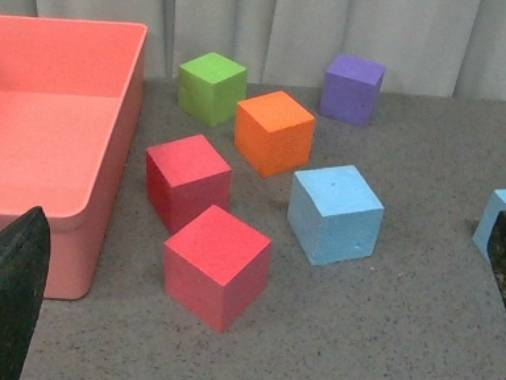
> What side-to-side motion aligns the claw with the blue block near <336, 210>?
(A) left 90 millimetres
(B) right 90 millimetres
(B)
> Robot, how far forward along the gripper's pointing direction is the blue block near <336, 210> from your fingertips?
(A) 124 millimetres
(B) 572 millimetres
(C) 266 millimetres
(C)
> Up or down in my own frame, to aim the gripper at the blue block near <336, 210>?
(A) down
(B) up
(A)
